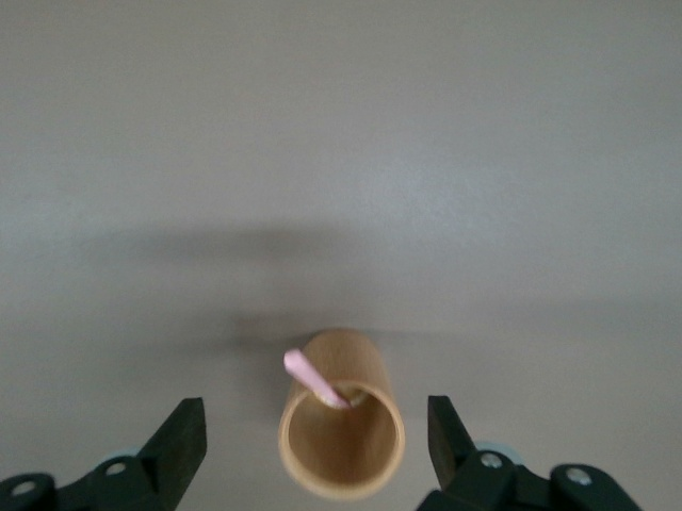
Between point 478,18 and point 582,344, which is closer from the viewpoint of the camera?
point 478,18

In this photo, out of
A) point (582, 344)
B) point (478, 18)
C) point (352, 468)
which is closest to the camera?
point (352, 468)

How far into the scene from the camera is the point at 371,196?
369mm

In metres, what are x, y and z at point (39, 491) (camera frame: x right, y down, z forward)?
(-0.072, 0.055, 0.097)

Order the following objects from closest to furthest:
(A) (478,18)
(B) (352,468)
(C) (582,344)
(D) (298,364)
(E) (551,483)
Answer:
(E) (551,483)
(D) (298,364)
(B) (352,468)
(A) (478,18)
(C) (582,344)

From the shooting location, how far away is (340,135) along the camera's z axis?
0.36 meters

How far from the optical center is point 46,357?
0.38m

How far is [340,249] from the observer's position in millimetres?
373

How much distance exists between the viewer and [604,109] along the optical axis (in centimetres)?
36.1

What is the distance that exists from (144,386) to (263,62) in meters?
0.32

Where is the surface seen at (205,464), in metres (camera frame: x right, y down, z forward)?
(-0.133, 0.200, 0.393)

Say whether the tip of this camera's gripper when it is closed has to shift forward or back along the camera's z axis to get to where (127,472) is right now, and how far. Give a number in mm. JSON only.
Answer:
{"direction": "back", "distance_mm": 60}

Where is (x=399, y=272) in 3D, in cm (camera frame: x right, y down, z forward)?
(5.0, 1.3, 37.5)

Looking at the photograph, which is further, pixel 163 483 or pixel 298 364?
pixel 298 364

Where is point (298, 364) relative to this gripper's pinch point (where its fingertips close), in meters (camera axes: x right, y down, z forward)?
(-0.017, 0.007, 0.092)

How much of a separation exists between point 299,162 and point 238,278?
11.9cm

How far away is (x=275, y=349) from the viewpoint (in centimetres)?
38.3

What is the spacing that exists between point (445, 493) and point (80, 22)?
44.7cm

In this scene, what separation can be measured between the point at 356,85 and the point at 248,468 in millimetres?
370

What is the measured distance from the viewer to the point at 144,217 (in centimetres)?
37.1

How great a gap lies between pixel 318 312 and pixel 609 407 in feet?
0.95

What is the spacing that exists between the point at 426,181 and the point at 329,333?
162mm

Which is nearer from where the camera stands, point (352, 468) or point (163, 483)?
point (163, 483)

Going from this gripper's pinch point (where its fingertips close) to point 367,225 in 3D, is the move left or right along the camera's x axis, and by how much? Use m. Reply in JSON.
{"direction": "right", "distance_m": 0.032}

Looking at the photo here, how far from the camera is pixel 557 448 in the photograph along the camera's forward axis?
391 mm

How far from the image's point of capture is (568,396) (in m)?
0.39

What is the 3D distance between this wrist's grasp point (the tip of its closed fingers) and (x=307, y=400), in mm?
209
